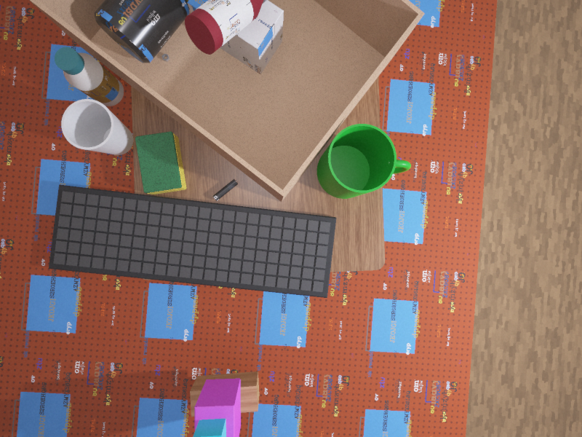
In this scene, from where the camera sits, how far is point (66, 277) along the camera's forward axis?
513 millimetres

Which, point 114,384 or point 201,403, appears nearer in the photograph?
point 201,403

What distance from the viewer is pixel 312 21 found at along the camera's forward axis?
0.531m

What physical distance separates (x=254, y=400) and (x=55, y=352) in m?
0.325

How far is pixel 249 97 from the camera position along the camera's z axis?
52.5 centimetres

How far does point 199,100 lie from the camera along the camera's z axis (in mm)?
521

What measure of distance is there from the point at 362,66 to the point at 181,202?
368 millimetres

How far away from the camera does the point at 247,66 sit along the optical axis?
525 millimetres

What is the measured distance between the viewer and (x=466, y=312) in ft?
1.791

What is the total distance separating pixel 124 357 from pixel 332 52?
23.44 inches

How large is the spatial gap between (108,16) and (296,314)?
1.649ft

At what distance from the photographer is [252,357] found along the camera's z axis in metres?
0.527

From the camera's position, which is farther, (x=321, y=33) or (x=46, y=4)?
(x=321, y=33)

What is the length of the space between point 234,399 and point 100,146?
377 mm

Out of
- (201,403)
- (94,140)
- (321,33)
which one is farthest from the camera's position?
(321,33)

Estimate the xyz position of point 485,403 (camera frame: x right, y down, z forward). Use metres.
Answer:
(0.761, 0.724, 1.270)

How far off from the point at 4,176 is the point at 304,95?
1.614 ft

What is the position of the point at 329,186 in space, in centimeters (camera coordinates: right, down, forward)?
(5.6, -4.8, 48.0)

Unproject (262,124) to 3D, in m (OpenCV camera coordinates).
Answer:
(-0.047, -0.151, 0.526)

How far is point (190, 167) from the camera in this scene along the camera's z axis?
1.714ft

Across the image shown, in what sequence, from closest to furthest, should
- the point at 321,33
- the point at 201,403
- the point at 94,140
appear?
the point at 201,403, the point at 94,140, the point at 321,33

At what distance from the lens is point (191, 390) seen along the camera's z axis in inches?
18.78
